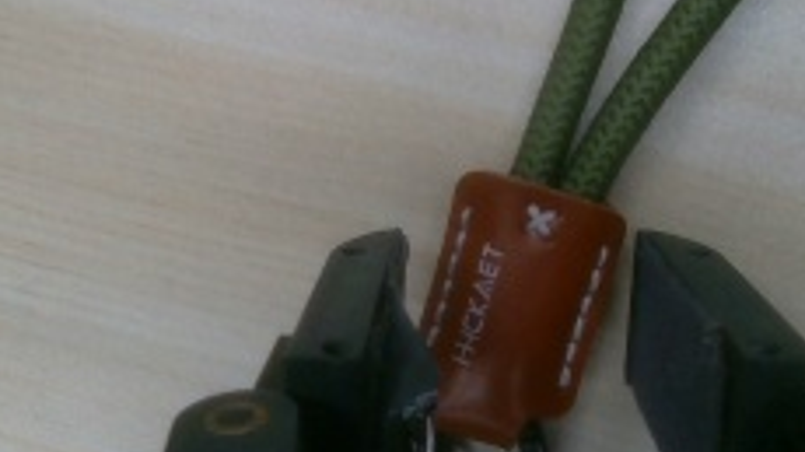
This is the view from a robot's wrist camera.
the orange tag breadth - 21mm
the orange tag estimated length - 33mm
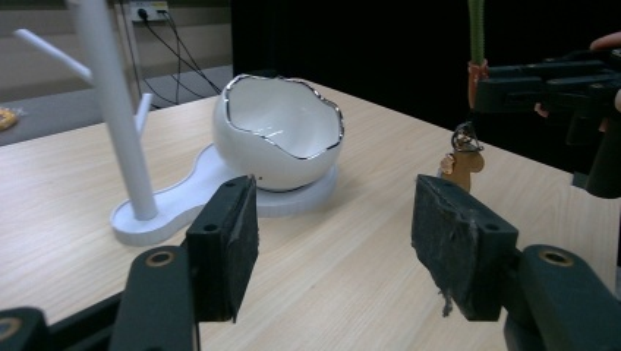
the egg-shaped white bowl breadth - 128mm
